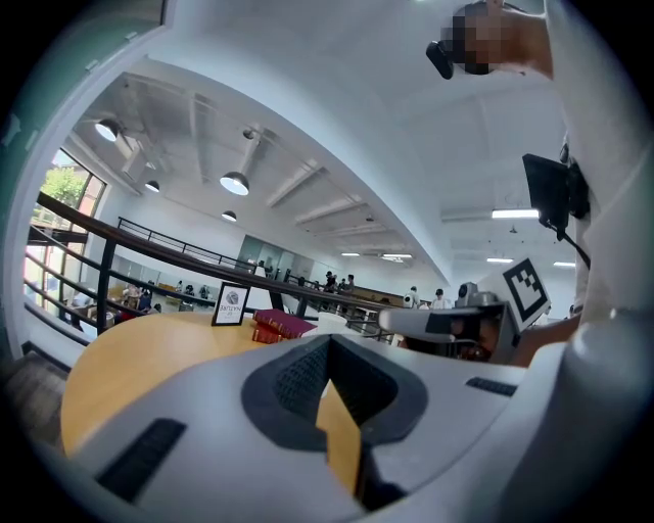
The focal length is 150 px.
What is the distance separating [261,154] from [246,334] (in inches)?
161.62

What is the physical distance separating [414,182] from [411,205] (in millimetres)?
561

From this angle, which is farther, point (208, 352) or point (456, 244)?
point (456, 244)

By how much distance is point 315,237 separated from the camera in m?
6.360

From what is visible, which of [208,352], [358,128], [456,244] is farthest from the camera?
[456,244]

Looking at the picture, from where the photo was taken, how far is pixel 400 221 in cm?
189.5

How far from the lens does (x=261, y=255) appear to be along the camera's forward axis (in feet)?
18.689

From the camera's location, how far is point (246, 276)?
0.853 meters

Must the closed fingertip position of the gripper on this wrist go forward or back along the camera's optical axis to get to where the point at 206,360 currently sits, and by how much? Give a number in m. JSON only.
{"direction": "forward", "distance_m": 0.212}

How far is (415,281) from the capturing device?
16.610 ft

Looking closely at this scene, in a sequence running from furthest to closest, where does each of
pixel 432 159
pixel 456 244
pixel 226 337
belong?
pixel 456 244
pixel 432 159
pixel 226 337

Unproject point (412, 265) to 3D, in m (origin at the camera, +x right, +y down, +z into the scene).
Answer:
(3.169, 0.127, 5.334)

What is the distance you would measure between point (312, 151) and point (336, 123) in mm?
467

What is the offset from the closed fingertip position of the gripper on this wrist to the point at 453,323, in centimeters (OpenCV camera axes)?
(10.6, 0.3, 0.2)

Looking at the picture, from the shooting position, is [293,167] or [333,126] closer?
[333,126]

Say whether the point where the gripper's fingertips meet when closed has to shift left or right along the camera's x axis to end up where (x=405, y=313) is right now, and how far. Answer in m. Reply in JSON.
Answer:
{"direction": "right", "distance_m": 0.069}

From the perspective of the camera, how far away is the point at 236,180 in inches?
77.44

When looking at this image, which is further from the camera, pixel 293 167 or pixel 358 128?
pixel 293 167

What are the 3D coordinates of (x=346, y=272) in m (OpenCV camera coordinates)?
(0.785, 0.428, 6.179)

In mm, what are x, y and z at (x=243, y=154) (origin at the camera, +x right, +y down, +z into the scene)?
(-2093, -2681, 3114)

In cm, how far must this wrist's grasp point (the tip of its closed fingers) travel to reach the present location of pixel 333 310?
451.5

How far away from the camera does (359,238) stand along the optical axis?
5.772m

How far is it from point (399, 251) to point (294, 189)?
13.691ft

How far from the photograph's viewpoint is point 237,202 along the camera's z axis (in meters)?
4.970

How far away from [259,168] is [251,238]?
8.900 ft

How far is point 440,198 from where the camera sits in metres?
2.868

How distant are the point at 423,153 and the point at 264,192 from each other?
4.780 metres
